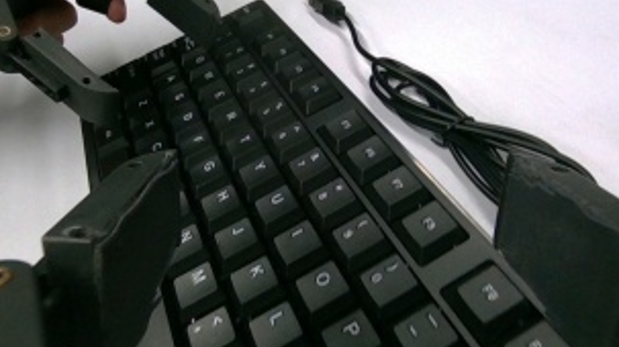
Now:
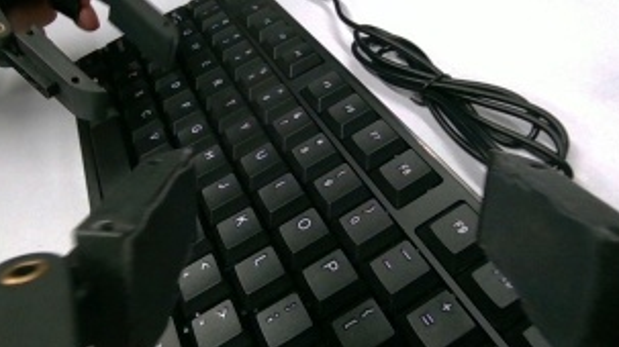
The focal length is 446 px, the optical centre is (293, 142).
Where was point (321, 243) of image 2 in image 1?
[341, 301]
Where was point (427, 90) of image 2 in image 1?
[450, 133]
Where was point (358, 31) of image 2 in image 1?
[376, 64]
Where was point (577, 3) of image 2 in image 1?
[603, 42]
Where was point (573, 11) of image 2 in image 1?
[599, 50]
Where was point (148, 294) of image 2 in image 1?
on the gripper
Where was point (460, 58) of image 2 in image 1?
[484, 101]
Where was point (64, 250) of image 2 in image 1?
hidden
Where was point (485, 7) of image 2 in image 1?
[507, 42]
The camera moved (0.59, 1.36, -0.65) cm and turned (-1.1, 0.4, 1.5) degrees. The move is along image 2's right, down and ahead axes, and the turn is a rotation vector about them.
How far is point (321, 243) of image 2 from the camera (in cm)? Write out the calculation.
Same point in image 1: (341, 301)
Lens distortion: small
With the camera's turn undone = (341, 301) rotated by (1.1, -0.4, -1.5) degrees = (342, 290)
Parallax in y = 290 − 243 = 47 px
Pixels from centre = 290 − 142 = 148 px
Depth = (focal length × move down − pixels from centre × move ahead) ÷ parallax = (446 × 1.36 − 148 × (-0.65)) ÷ 47 = (606.56 − (-96.2)) ÷ 47 = 702.76 ÷ 47 = 15.0 cm
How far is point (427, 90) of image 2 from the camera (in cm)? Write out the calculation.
Same point in image 1: (450, 133)
Lens distortion: small
With the camera's turn undone = (450, 133) rotated by (1.1, -0.4, -1.5) degrees = (446, 120)
Parallax in y = 120 − 90 = 30 px
Pixels from centre = 120 − 142 = -22 px
Depth = (focal length × move down − pixels from centre × move ahead) ÷ parallax = (446 × 1.36 − (-22) × (-0.65)) ÷ 30 = (606.56 − 14.3) ÷ 30 = 592.26 ÷ 30 = 19.7 cm
